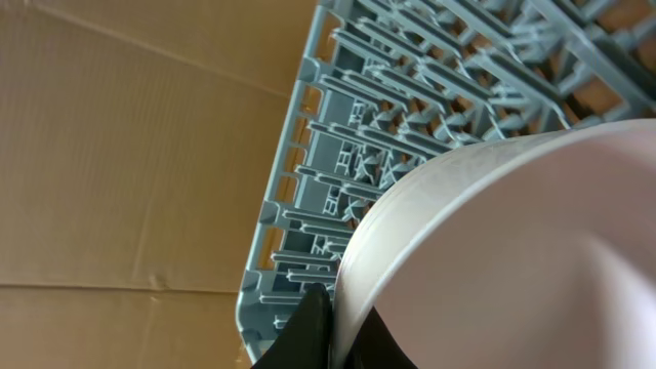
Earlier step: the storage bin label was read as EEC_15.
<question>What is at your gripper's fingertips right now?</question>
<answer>The rim of a smooth, pale rounded object</answer>
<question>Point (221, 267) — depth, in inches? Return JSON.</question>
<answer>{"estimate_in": 24.0}</answer>
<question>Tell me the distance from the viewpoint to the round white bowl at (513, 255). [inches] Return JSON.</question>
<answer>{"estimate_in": 4.6}</answer>
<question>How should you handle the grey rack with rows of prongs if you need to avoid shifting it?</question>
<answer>Keep your fingers clear of the prongs so they don't catch and drag the rack.</answer>
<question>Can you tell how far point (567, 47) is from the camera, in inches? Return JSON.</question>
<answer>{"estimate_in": 9.0}</answer>
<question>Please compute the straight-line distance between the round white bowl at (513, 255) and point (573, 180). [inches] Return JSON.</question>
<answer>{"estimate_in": 1.3}</answer>
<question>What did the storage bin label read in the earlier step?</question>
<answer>EEC_15</answer>
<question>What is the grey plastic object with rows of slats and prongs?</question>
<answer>A dish rack</answer>
